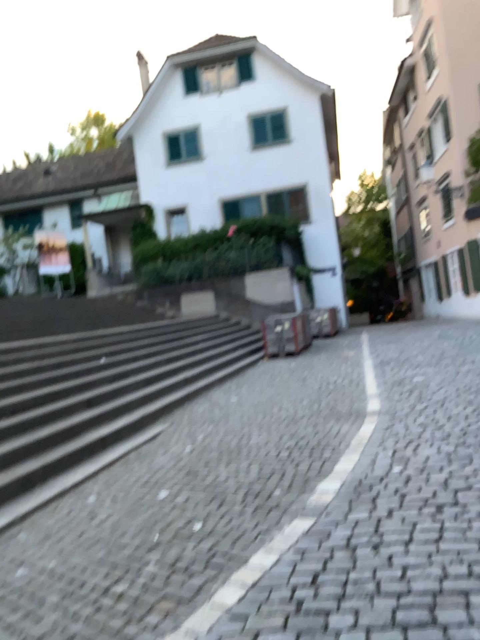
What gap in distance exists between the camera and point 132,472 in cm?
468

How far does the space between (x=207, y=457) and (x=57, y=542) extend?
175 centimetres

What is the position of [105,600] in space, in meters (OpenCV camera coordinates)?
(-0.67, 1.43, 2.69)

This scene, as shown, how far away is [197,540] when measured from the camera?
10.7 feet

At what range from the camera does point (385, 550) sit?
9.20 feet

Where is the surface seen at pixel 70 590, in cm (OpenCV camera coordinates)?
(-88, 145, 282)

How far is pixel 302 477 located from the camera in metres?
4.14

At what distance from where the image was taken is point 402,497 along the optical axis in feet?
11.4

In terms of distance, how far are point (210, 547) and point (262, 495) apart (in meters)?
0.82

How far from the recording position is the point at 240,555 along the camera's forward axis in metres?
3.00

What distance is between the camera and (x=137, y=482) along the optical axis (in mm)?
4418

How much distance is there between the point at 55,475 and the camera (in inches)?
179

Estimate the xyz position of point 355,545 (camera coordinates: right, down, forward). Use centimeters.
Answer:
(63, 125, 291)

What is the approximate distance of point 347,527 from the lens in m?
3.15
